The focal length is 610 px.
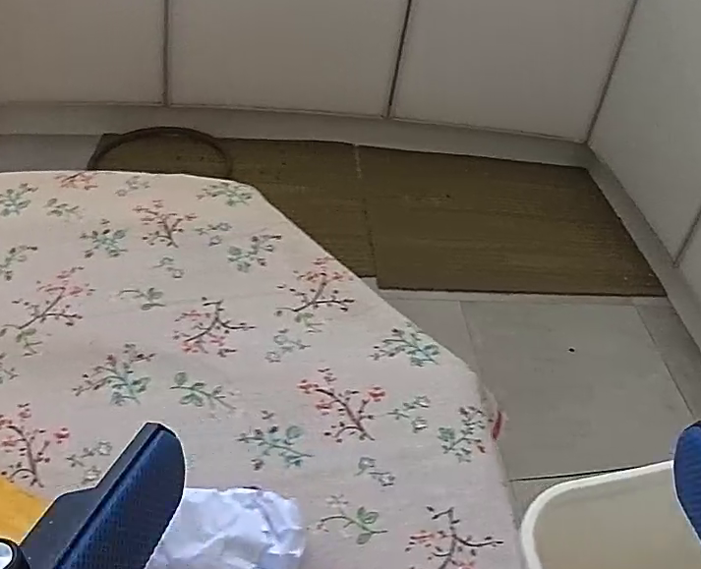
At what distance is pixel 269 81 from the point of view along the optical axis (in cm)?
101.3

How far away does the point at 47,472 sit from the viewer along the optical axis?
0.313m

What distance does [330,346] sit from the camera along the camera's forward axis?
1.379ft

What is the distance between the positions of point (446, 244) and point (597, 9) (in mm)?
508

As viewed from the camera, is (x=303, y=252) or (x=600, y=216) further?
(x=600, y=216)

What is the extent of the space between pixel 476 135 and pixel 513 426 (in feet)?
2.045

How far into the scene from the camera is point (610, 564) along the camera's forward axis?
0.435 metres

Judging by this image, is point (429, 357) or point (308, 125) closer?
point (429, 357)

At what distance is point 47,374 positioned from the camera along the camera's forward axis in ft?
1.188

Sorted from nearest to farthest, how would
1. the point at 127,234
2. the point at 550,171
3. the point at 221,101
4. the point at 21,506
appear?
the point at 21,506, the point at 127,234, the point at 221,101, the point at 550,171

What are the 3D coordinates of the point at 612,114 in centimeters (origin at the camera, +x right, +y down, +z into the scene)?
(48.2, -31.8, 102.5)

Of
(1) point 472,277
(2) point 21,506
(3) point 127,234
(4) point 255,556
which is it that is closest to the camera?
(4) point 255,556

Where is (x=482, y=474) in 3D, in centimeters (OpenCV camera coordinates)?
(7.8, 11.6, 35.0)

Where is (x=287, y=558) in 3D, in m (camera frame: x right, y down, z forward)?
(-0.031, 0.122, 0.252)

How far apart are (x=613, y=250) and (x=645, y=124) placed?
23.1 cm

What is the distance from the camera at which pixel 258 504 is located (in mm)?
293

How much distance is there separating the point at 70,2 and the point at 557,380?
3.200 ft

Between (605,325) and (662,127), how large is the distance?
34.2 cm

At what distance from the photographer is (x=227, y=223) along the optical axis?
1.632 ft

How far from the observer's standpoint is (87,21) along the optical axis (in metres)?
0.901

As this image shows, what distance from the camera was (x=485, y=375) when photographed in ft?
2.498

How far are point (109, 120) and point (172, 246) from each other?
729mm
